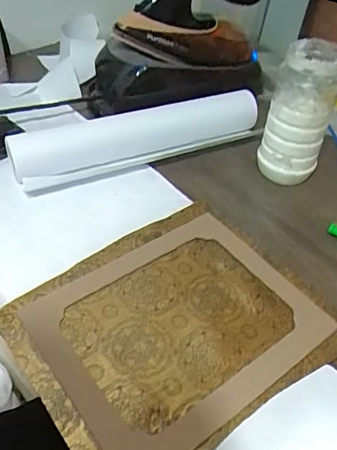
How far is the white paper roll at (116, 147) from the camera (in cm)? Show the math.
Edges: (12, 166), (258, 116)
Physical size ≈ 34.1 cm
Size in the image = sqrt((258 - 12)^2 + (166 - 116)^2) = 251 px
Focal length ≈ 450 px
Distance = focal length * physical size / size in the image = 450 * 34.1 / 251 = 61.1 cm
